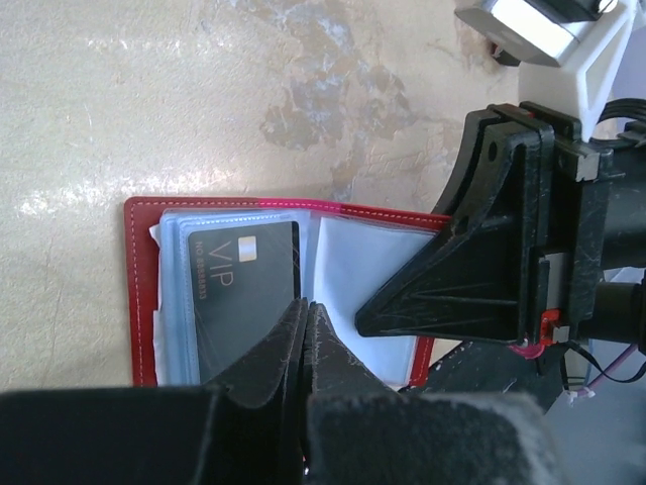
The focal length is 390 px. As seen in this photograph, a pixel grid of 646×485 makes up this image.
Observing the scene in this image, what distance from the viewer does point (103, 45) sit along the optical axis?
163mm

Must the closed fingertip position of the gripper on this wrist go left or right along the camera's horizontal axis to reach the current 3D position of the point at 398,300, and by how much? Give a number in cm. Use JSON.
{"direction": "right", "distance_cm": 4.1}

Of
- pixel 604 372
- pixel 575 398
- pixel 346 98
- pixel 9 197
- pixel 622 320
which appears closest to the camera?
pixel 9 197

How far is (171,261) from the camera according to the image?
6.61 inches

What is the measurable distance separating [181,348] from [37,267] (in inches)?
2.49

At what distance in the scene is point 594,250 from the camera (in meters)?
0.152

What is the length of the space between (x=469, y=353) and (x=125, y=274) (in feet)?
0.873

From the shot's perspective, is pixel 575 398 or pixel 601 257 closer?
pixel 601 257

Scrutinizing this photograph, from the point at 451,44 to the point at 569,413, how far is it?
40.7cm

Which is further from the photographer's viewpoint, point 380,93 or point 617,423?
point 617,423

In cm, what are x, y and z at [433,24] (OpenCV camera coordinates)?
(8.1, -17.3, 30.5)

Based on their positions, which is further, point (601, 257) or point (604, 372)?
point (604, 372)

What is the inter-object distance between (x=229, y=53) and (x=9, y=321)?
0.501ft

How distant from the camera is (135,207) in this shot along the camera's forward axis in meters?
0.166

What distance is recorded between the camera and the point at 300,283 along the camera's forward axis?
0.663ft

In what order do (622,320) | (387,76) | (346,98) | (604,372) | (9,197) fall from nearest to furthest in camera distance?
(9,197) < (622,320) < (346,98) < (387,76) < (604,372)

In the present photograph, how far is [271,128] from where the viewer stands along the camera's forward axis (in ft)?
0.697

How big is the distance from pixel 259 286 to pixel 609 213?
0.153 metres

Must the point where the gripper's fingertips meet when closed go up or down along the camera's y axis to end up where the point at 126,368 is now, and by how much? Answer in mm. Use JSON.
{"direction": "down", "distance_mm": 28}

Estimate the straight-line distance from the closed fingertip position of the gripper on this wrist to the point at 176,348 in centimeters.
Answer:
6.6

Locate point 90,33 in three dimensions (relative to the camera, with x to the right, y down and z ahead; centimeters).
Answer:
(-9.9, -8.7, 16.0)

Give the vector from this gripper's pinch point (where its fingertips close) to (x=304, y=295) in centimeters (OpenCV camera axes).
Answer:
(-0.5, 0.2, 5.8)

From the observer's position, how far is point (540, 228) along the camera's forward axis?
15.6 centimetres

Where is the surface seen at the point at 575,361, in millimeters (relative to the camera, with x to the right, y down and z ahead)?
(275, 129, 435)

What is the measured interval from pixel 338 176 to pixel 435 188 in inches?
3.82

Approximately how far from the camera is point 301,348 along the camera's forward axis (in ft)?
0.326

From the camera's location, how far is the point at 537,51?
145 millimetres
